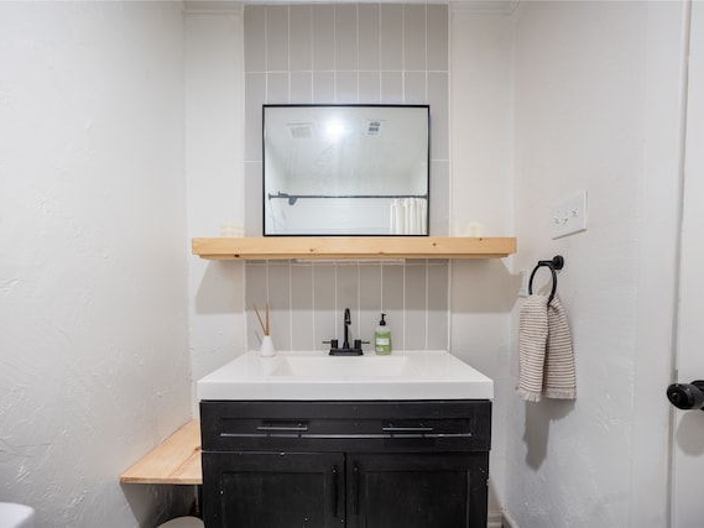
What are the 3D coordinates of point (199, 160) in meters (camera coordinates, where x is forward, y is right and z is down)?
(1.42, -0.67, -0.46)

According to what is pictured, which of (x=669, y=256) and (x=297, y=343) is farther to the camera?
(x=297, y=343)

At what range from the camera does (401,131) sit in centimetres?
137

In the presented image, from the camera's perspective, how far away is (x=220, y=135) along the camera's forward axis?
1.41 m

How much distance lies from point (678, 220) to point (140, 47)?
1.67 metres

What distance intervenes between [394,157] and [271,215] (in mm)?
587

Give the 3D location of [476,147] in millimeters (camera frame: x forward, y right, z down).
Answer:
(1390, 557, -517)

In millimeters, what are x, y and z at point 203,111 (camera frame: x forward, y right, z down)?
(1413, -652, -670)

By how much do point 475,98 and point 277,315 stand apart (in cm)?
130

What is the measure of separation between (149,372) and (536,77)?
1810 millimetres

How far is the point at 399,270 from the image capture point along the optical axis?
1398 millimetres

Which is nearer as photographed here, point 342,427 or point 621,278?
point 621,278

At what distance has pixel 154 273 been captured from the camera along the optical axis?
3.94ft

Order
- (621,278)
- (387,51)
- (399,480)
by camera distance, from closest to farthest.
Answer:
(621,278) < (399,480) < (387,51)

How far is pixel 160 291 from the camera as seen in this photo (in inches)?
48.7

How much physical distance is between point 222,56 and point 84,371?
52.4 inches

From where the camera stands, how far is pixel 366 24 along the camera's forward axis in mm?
1385

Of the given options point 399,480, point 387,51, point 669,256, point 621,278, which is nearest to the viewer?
point 669,256

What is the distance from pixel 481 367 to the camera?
138 centimetres

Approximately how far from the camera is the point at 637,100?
0.72m

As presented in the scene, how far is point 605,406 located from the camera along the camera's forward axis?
2.65 feet

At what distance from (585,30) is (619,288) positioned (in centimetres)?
76

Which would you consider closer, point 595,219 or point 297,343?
point 595,219
